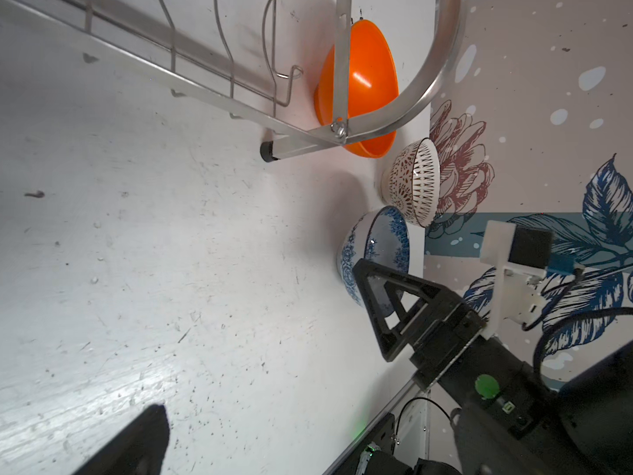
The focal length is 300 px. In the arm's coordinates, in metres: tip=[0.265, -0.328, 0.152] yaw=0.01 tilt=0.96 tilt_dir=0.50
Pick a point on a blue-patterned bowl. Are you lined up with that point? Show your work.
Blue-patterned bowl: pixel (389, 235)
Where the gripper would land if lowered straight down: (126, 328)
Gap right in the picture ≈ 0.265 m
Gap up in the picture ≈ 0.046 m
Picture right, in the arm's axes = (cos(yaw), sin(yaw)) = (cos(0.01), sin(0.01)) = (1.000, 0.010)
Picture up, in the arm's axes = (-sin(yaw), cos(yaw)) = (-0.010, 1.000)
Move = gap right × picture right + gap up × picture up = 0.265 × (1.000, 0.010) + 0.046 × (-0.010, 1.000) = (0.265, 0.049) m
New position = tip + move = (0.265, -0.328) + (0.265, 0.049) = (0.530, -0.279) m
Length of the move = √(0.265² + 0.049²) = 0.269 m
Lined up (within 0.02 m)? 0.269 ≥ 0.02, so no
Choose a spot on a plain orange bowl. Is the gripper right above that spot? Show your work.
Plain orange bowl: pixel (374, 87)
Where the gripper would land if lowered straight down: (126, 328)
Gap right in the picture ≈ 0.235 m
Gap up in the picture ≈ 0.198 m
Picture right, in the arm's axes = (cos(yaw), sin(yaw)) = (cos(0.01), sin(0.01)) = (1.000, 0.010)
Picture up, in the arm's axes = (-sin(yaw), cos(yaw)) = (-0.010, 1.000)
Move = gap right × picture right + gap up × picture up = 0.235 × (1.000, 0.010) + 0.198 × (-0.010, 1.000) = (0.233, 0.200) m
New position = tip + move = (0.265, -0.328) + (0.233, 0.200) = (0.498, -0.128) m
Length of the move = √(0.233² + 0.200²) = 0.307 m
Lined up (within 0.02 m)? 0.307 ≥ 0.02, so no
